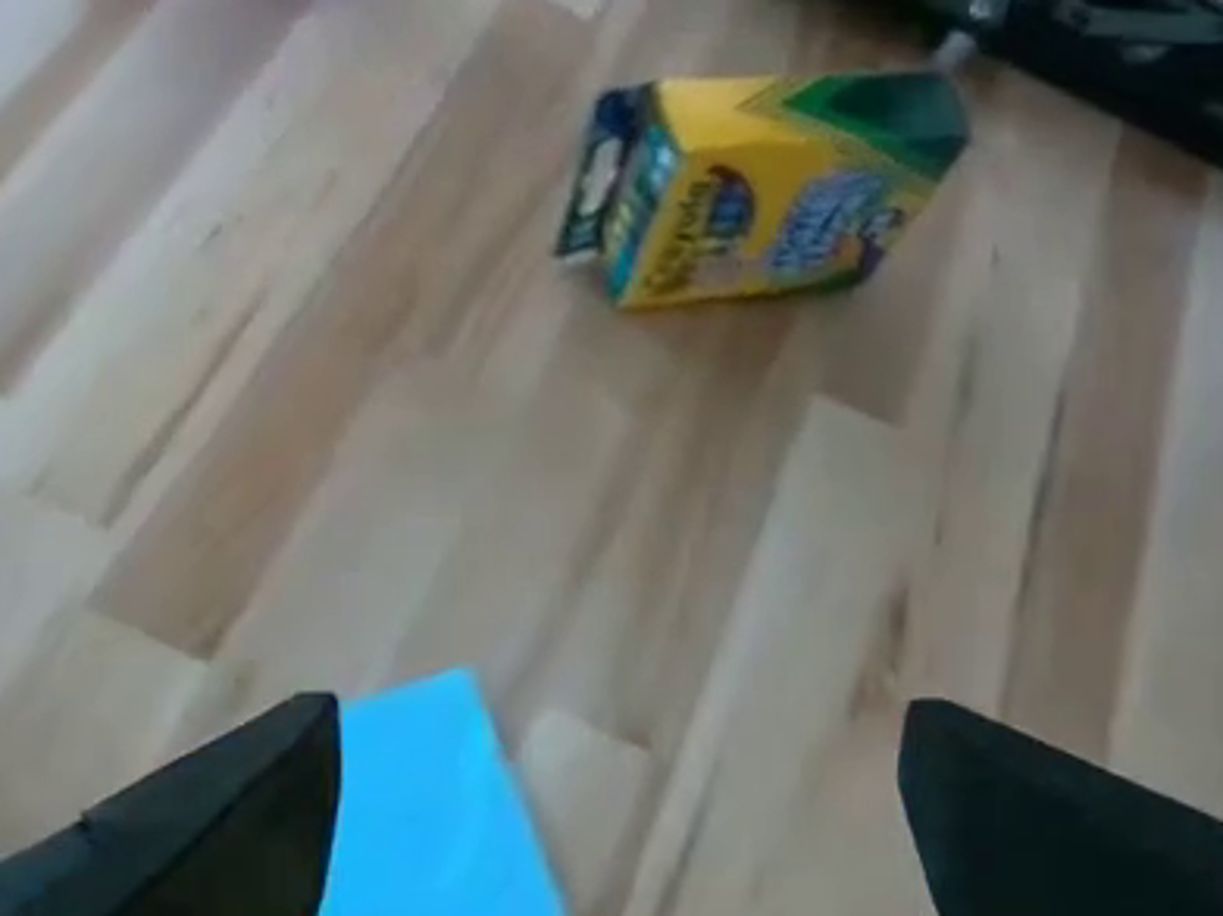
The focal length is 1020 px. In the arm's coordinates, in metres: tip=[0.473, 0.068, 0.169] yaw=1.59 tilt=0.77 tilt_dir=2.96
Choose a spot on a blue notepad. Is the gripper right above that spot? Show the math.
Blue notepad: at (442, 895)
Going straight down, the gripper lands at: (468, 898)
Offset right in the image ≈ -0.007 m
Offset up in the image ≈ 0.001 m
Image right, in the arm's axes = (cos(yaw), sin(yaw)) = (cos(1.59), sin(1.59)) = (-0.019, 1.000)
Image up, in the arm's axes = (-sin(yaw), cos(yaw)) = (-1.000, -0.019)
Move = offset right × image right + offset up × image up = -0.007 × (-0.019, 1.000) + 0.001 × (-1.000, -0.019) = (-0.001, -0.007) m
Goal = tip + move = (0.473, 0.068) + (-0.001, -0.007) = (0.472, 0.061) m
Length of the move = √((-0.001)² + (-0.007)²) = 0.007 m
Lined up (within 0.02 m)? 0.007 < 0.02, so yes
